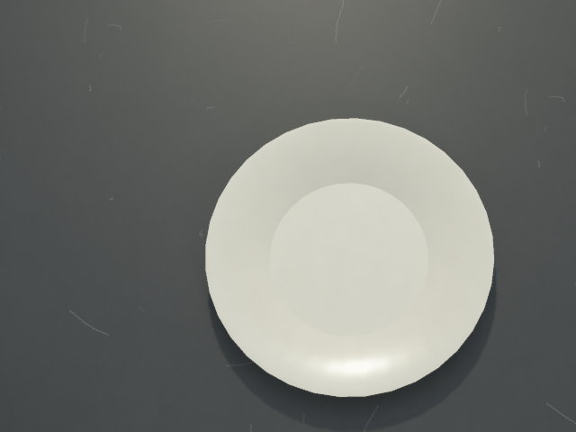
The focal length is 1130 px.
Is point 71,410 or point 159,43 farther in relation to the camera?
point 159,43

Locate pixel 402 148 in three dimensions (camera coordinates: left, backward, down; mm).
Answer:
(-61, -604, -36)

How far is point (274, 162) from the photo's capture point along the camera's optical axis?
60.7 centimetres

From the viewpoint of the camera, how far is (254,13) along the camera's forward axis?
2.130 feet

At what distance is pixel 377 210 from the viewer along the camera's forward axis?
0.605 m

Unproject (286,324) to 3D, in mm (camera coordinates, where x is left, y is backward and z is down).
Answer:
(1, -586, 56)

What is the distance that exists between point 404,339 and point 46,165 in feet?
0.725

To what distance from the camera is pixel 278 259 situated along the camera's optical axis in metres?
0.601

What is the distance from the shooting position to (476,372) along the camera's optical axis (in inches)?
22.85

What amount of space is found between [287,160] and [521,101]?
134 millimetres

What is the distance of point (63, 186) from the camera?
625mm

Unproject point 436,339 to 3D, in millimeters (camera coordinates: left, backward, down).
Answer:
(-75, -573, 63)

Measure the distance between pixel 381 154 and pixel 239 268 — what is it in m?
0.098

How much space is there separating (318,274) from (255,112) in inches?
3.97

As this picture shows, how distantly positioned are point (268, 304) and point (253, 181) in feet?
0.220

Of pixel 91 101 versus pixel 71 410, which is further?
pixel 91 101

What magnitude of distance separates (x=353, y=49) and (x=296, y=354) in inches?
7.02

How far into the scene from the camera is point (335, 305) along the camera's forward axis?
1.940 ft

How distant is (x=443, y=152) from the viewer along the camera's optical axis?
1.969ft

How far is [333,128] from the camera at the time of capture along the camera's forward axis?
60.9 centimetres

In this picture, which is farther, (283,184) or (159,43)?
(159,43)
